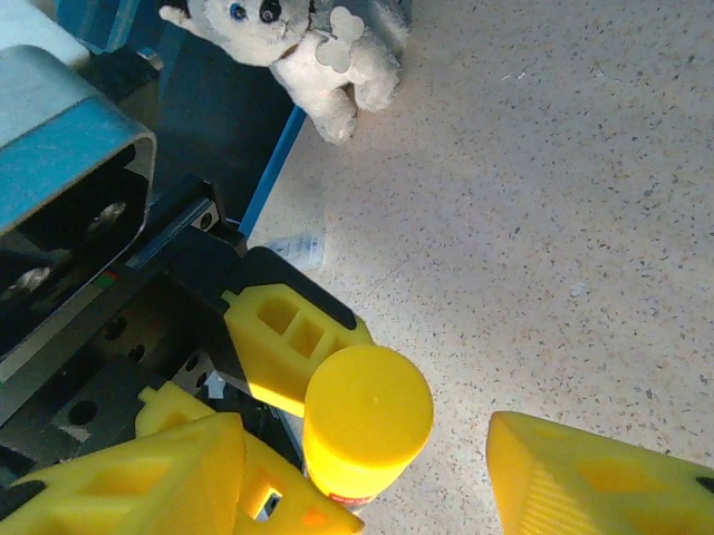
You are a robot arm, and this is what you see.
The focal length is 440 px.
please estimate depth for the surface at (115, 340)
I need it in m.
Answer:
0.114 m
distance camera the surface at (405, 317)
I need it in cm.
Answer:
38.6 cm
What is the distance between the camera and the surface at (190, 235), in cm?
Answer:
13.0 cm
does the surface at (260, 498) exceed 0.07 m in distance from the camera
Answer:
yes
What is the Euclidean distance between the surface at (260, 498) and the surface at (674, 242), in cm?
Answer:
25.7 cm
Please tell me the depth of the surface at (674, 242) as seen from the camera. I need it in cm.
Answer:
24.5 cm
